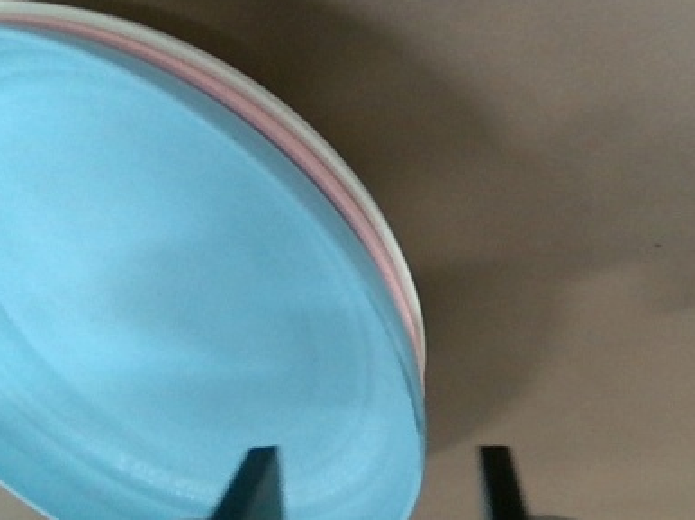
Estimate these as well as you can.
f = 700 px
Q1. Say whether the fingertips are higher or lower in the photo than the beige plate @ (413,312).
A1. Lower.

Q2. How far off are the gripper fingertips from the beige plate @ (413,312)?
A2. Roughly 1.6 in.

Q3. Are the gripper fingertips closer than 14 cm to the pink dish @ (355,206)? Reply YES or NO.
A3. YES.

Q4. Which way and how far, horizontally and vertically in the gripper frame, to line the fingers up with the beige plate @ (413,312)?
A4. Right: 0.3 in, up: 1.5 in.

